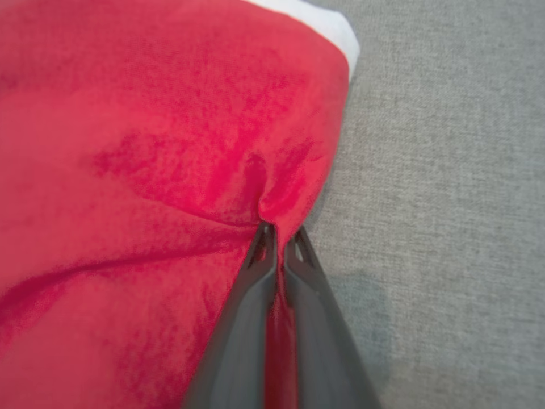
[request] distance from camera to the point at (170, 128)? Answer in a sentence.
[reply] The camera is separated from the point at (170, 128) by 4 inches.
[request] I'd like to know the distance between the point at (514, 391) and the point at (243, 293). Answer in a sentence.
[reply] The 3D distance between the point at (514, 391) and the point at (243, 293) comes to 4 inches.
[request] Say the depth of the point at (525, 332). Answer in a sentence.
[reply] The camera sees the point at (525, 332) at a depth of 4 inches.
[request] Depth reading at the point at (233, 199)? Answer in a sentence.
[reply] The camera sees the point at (233, 199) at a depth of 4 inches.
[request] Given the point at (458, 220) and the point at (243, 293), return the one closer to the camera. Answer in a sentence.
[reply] In the comparison between the point at (458, 220) and the point at (243, 293), the closer to the camera is the point at (243, 293).
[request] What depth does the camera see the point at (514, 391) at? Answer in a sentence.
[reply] The point at (514, 391) has a depth from the camera of 3 inches.
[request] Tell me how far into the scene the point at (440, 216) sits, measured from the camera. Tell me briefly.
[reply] The camera depth at the point at (440, 216) is 4 inches.
